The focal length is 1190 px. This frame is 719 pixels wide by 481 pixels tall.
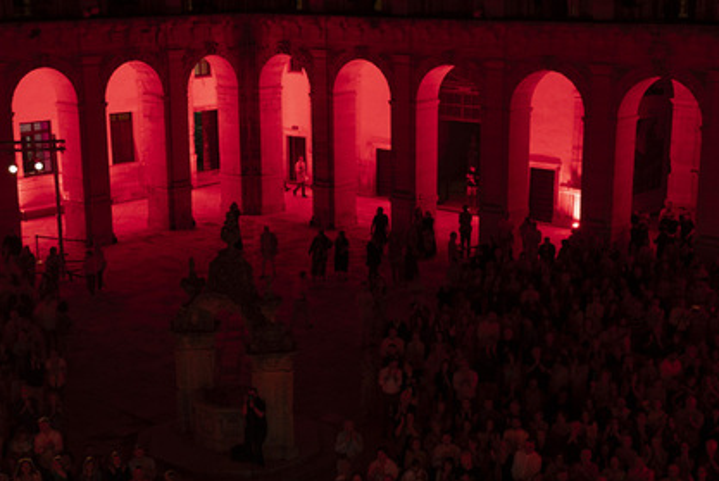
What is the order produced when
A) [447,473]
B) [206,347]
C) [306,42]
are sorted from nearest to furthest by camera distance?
[447,473] → [206,347] → [306,42]

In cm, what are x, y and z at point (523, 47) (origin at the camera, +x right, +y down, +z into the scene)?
(356, -417, 2634)

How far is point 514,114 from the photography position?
26970 mm

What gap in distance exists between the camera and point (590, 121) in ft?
84.2

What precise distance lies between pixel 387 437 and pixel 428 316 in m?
2.60

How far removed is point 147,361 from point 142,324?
227 cm

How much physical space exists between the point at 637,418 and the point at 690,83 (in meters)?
12.3

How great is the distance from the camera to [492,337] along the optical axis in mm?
17112

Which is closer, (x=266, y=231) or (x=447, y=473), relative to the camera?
(x=447, y=473)

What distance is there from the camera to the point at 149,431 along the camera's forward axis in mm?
16807

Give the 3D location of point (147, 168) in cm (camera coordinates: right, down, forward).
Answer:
(-544, -183, 3062)

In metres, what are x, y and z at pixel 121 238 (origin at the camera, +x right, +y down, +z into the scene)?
(-5.92, -0.02, 29.60)

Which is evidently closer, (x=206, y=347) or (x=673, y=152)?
(x=206, y=347)

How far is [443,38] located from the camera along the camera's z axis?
2753cm

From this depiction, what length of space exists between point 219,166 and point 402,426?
67.4 ft

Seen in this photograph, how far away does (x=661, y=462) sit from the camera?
13.0 meters

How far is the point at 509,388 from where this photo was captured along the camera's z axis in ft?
51.0

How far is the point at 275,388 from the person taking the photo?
15.3 meters

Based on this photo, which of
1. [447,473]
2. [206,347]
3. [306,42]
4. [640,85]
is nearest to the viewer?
[447,473]

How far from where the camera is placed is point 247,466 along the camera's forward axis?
1529cm

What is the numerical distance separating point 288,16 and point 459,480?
19.8 meters

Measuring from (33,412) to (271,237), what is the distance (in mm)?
11132

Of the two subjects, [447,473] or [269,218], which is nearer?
[447,473]
